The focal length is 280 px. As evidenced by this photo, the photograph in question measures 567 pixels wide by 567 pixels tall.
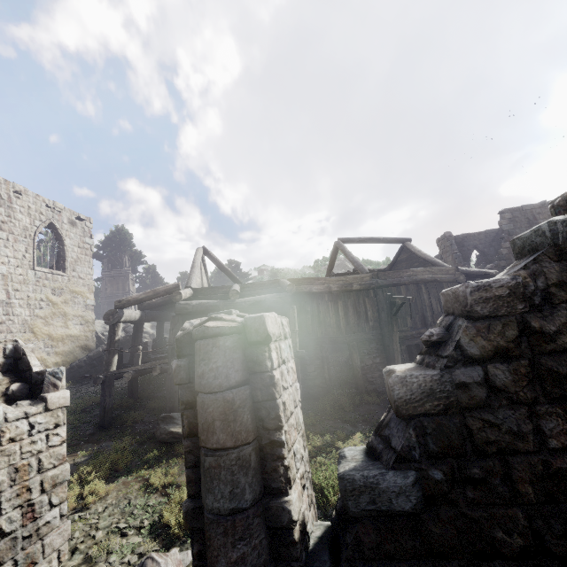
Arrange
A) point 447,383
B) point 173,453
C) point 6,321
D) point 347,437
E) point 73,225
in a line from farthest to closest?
point 73,225, point 6,321, point 347,437, point 173,453, point 447,383

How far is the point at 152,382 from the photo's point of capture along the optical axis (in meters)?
14.9

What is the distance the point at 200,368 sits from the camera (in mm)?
3340

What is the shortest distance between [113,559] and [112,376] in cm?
649

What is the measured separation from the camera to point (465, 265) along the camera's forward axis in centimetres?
2272

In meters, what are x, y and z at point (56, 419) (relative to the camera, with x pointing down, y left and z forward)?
(2.55, 4.26, 5.32)

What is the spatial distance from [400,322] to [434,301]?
7.15ft

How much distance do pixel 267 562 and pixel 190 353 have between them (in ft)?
7.82

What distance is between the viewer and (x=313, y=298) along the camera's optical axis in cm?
1391

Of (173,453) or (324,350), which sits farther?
(324,350)

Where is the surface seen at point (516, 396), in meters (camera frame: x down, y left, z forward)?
(1.20, -2.48, 3.01)

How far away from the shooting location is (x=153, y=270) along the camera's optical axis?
56.2 m

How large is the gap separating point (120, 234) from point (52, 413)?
47.2 metres

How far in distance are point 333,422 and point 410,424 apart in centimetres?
824

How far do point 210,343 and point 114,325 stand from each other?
30.4ft

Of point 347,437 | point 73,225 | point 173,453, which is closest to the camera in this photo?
point 173,453

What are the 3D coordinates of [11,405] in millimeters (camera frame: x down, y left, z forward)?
(2216, 4955, 5156)

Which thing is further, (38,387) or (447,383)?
(38,387)

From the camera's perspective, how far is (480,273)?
49.2ft

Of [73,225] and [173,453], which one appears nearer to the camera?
[173,453]

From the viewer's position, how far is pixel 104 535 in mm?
5578

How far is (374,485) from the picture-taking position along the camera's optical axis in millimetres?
3135

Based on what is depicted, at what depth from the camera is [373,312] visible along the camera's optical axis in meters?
14.1
